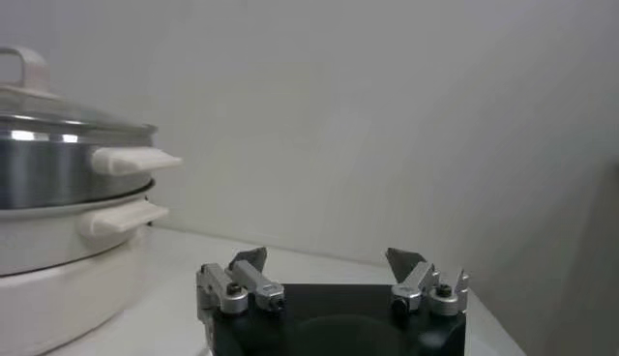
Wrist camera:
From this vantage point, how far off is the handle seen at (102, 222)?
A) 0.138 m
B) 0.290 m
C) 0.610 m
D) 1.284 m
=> B) 0.290 m
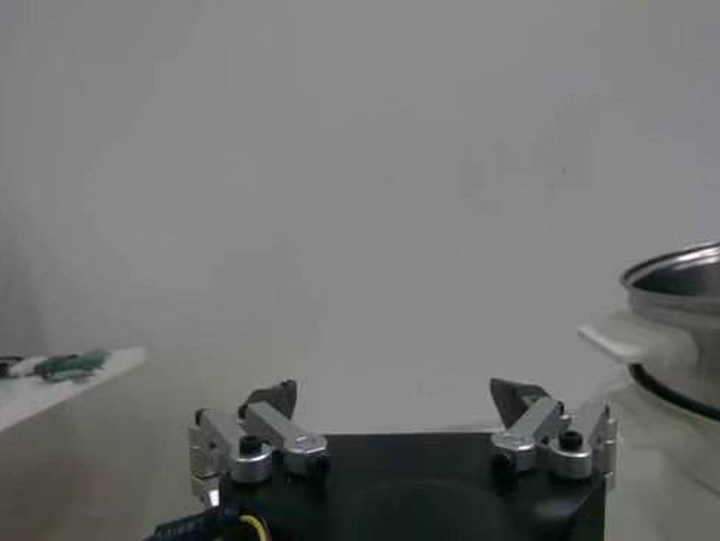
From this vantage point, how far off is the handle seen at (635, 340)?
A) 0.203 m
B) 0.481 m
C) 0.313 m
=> C) 0.313 m
